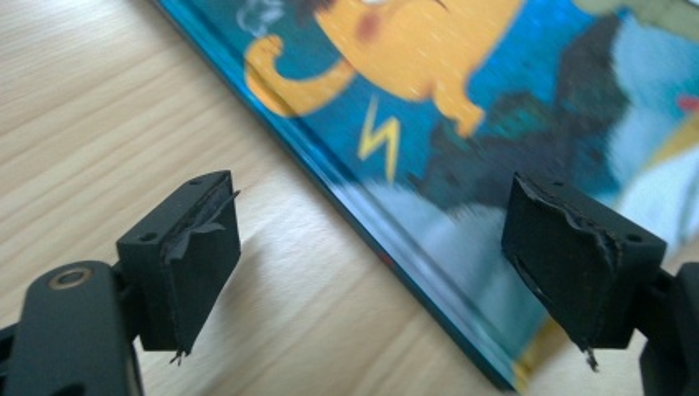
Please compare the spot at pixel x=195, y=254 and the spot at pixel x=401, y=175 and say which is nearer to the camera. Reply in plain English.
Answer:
Going with the spot at pixel x=195, y=254.
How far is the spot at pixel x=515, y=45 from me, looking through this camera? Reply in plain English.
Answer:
The spot at pixel x=515, y=45 sits about 15.8 centimetres away.
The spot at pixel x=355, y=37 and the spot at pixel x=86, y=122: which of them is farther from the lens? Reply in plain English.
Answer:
The spot at pixel x=355, y=37 is the farther one.
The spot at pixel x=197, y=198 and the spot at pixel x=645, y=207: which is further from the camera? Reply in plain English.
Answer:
The farther one is the spot at pixel x=645, y=207.
